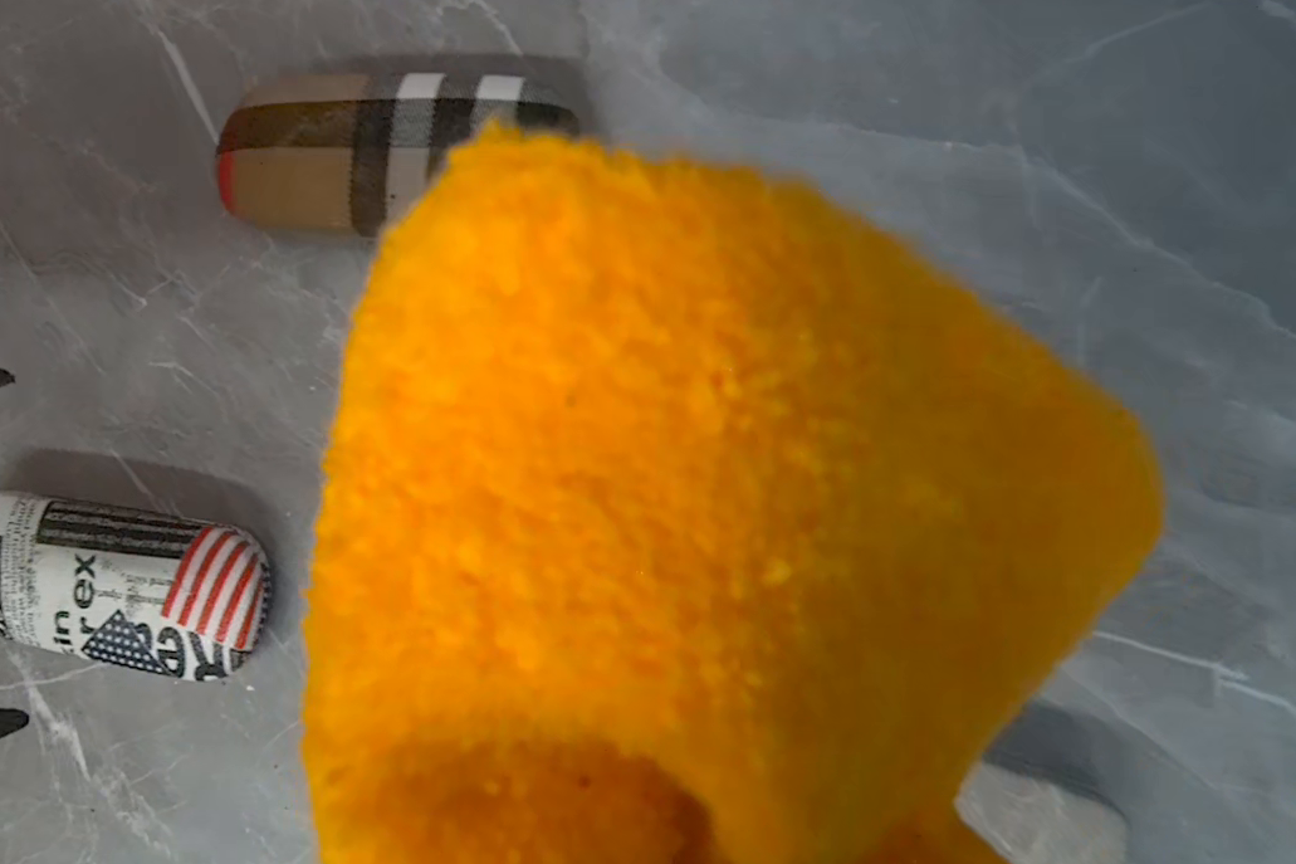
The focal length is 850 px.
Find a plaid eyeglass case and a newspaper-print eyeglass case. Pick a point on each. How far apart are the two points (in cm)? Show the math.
Plaid eyeglass case: pixel (368, 147), depth ≈ 33.6 cm
Newspaper-print eyeglass case: pixel (106, 586), depth ≈ 34.3 cm
Offset across the image ≈ 19.6 cm
Depth offset = 34.3 - 33.6 = 0.7 cm
Total distance = sqrt(offset across the image^2 + depth offset^2) = sqrt(19.6^2 + 0.7^2) = 19.6 cm
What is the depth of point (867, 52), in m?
0.33
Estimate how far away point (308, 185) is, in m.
0.35
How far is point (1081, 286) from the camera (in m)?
0.30
